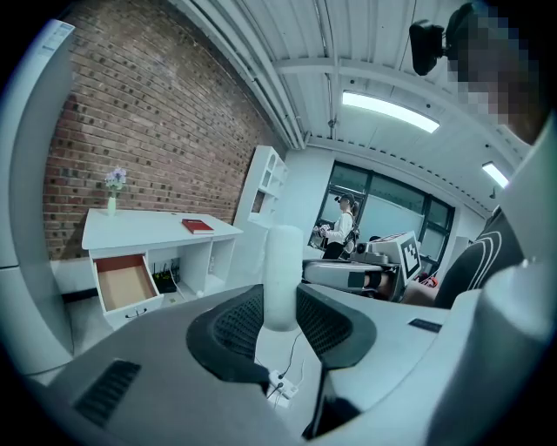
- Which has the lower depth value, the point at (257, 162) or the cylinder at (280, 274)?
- Should be the cylinder at (280, 274).
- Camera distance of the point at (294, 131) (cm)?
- 239.2 cm, roughly.
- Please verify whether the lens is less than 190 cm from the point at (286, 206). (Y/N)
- N.
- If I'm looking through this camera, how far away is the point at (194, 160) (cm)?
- Maybe 123.9 cm.
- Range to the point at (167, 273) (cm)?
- Around 117.5 cm.
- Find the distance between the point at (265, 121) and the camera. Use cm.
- Approximately 206.2 cm.
